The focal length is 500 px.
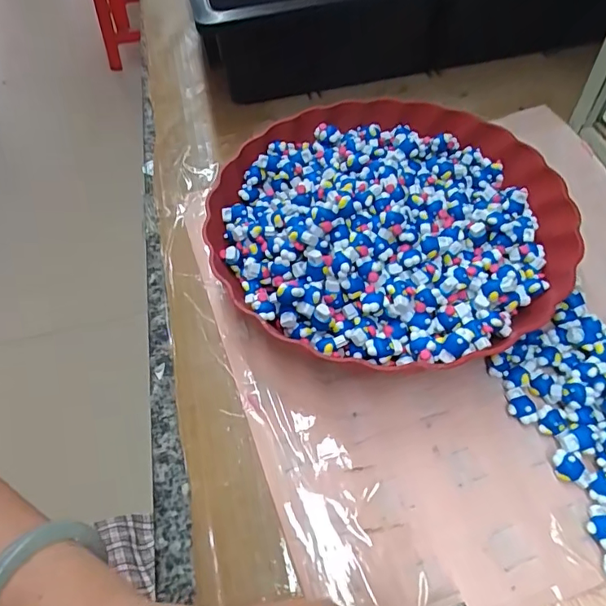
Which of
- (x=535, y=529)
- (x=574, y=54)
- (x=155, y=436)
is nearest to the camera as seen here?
(x=535, y=529)

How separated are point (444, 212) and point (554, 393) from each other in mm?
139

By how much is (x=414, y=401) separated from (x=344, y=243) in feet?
0.356

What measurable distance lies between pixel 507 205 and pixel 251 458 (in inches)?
9.92

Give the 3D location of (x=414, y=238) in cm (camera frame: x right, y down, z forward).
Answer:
(7.2, -4.2, 32.3)

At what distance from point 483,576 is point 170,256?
305mm

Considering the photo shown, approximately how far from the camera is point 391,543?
10.42 inches

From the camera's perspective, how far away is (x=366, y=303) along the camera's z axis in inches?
11.94

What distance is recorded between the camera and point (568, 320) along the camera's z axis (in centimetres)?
33.0

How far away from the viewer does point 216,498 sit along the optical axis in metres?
0.288

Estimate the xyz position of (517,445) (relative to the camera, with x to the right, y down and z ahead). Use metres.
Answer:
(0.127, 0.084, 0.295)

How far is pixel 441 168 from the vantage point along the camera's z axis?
38.2 centimetres

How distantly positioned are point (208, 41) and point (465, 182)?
0.952 feet

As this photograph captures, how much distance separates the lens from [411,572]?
0.257 m

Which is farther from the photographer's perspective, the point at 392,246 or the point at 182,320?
the point at 182,320

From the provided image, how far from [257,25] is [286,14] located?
0.030m

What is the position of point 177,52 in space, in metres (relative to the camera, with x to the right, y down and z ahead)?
(-0.153, -0.307, 0.612)

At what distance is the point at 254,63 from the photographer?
0.523 m

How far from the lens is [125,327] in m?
1.425

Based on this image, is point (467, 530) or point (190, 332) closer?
point (467, 530)

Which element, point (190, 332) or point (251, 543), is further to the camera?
point (190, 332)

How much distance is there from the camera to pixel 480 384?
31.7 cm

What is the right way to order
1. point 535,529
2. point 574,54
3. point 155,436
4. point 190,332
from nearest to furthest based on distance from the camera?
point 535,529 < point 155,436 < point 190,332 < point 574,54
